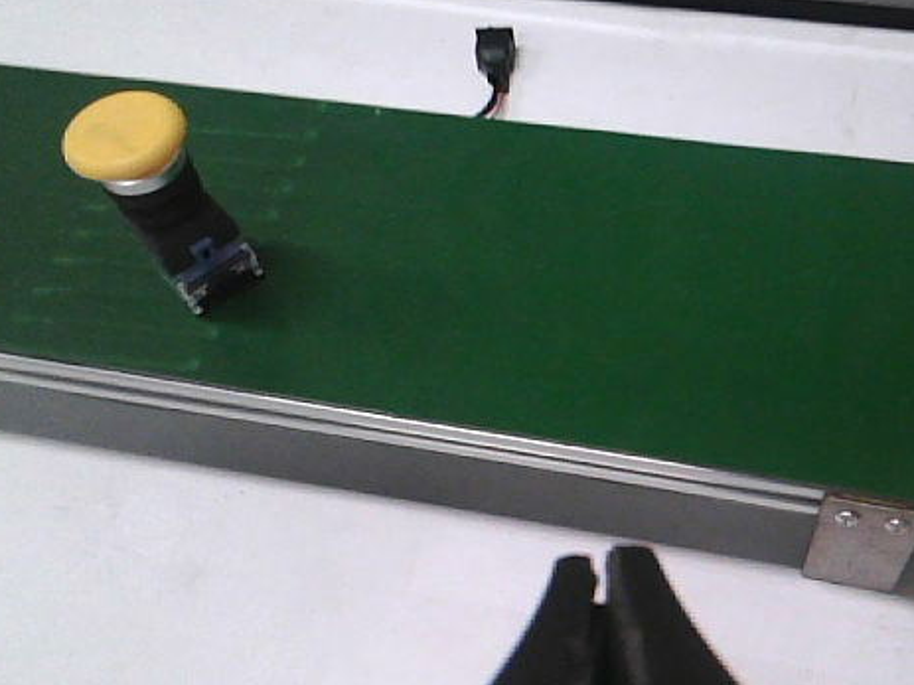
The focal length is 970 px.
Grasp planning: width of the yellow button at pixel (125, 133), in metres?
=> 0.037
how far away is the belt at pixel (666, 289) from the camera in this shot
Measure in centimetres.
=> 35.8
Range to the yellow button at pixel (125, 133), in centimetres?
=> 30.5
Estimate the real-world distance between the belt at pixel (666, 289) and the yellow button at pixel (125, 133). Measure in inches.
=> 7.3
